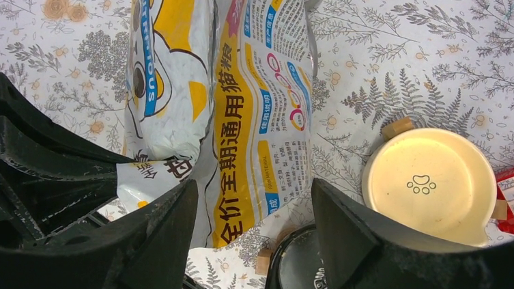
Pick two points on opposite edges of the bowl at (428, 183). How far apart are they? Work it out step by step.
Real size ≈ 13.1 cm
Edges: (369, 159), (495, 201)
Size in pixels = √((495 - 369)² + (201 - 159)²) = 133 px
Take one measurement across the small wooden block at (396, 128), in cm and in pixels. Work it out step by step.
Real size ≈ 3.9 cm
Edges: (382, 135), (411, 121)
Size in pixels = √((411 - 382)² + (135 - 121)²) = 32 px
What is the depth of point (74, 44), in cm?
45.1
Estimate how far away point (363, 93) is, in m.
0.38
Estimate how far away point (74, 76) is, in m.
0.44
